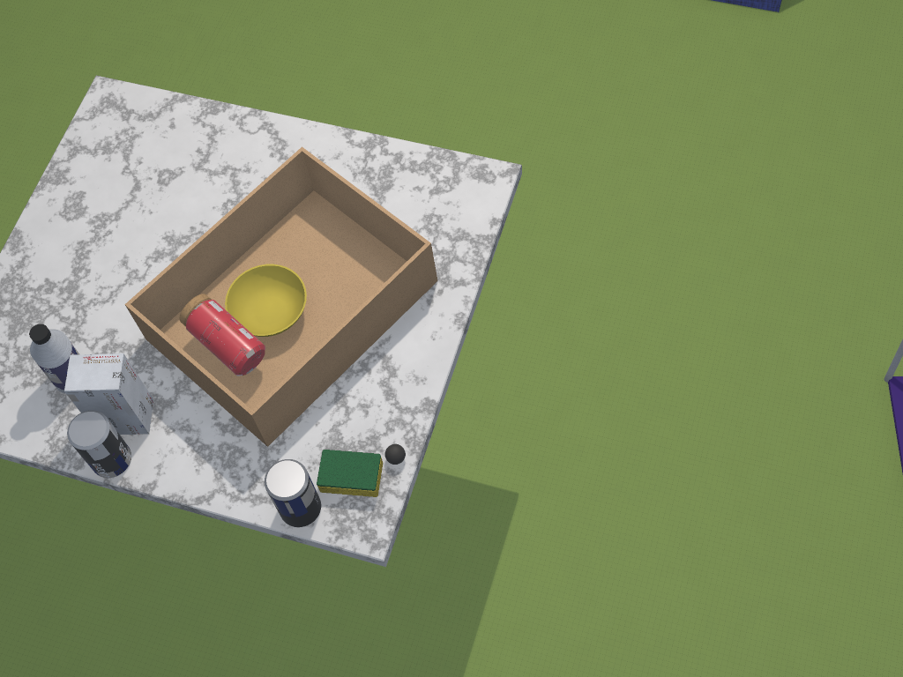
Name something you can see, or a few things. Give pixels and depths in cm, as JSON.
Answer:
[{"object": "jar", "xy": [222, 334], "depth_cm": 210.5}, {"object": "sponge", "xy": [349, 472], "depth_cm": 204.0}]

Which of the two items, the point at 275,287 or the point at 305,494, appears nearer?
the point at 305,494

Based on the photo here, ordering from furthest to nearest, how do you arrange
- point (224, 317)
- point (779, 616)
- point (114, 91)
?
point (779, 616)
point (114, 91)
point (224, 317)

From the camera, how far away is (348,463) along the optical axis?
204.8 cm

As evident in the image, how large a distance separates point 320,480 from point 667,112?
1733 mm

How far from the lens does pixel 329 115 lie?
11.360ft

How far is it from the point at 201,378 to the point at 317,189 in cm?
42.4

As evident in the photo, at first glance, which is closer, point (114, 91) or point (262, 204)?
point (262, 204)

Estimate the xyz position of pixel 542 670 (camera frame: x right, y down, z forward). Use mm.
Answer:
(189, 688, 2739)

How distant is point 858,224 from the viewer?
3.18 metres

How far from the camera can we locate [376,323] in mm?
2143

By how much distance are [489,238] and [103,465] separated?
0.74m

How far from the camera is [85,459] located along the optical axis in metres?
2.05

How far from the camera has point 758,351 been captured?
9.982 feet

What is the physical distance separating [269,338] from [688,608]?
44.78 inches

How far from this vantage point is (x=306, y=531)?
2.04 metres

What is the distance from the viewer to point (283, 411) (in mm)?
2077

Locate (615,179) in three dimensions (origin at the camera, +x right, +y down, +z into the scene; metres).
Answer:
(0.408, -0.397, 3.296)
